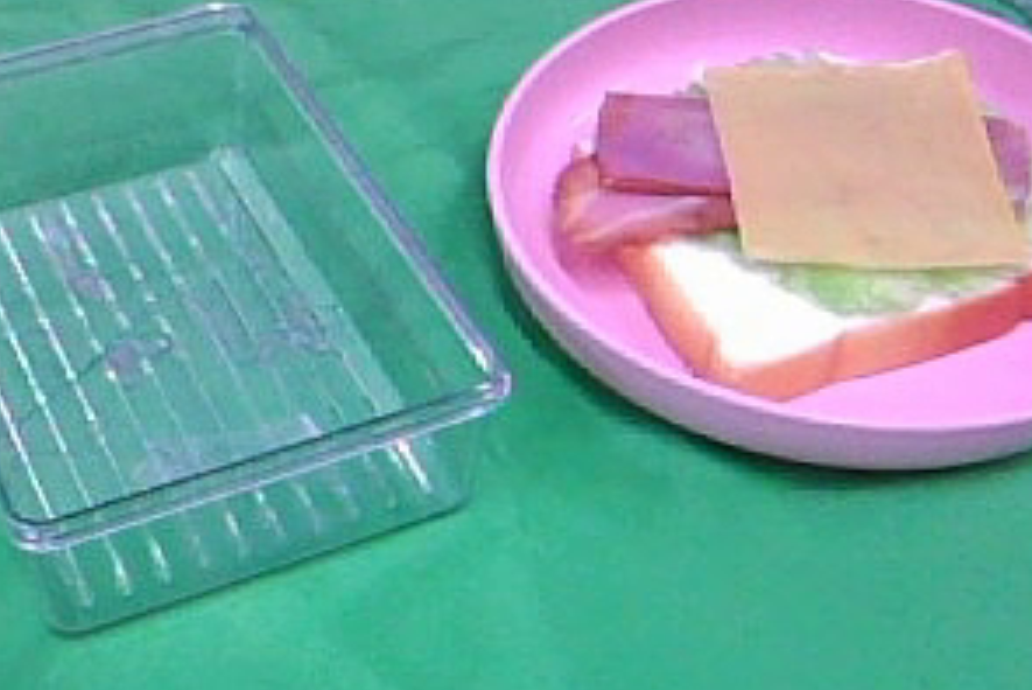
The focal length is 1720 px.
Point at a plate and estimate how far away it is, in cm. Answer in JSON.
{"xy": [988, 401], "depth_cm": 49.5}
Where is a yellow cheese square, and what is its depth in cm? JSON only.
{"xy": [862, 162], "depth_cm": 52.0}
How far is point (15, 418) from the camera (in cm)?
49.6
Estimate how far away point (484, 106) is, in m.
0.596
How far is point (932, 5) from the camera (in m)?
0.574
